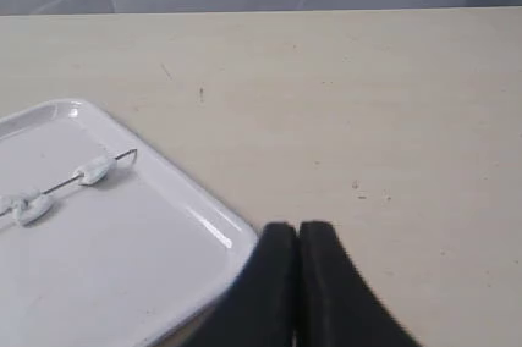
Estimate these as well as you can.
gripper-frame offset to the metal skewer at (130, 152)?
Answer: 4.8 in to the left, then 4.6 in down, then 12.1 in forward.
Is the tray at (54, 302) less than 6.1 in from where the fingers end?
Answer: No.
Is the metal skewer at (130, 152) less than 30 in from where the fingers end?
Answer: Yes.
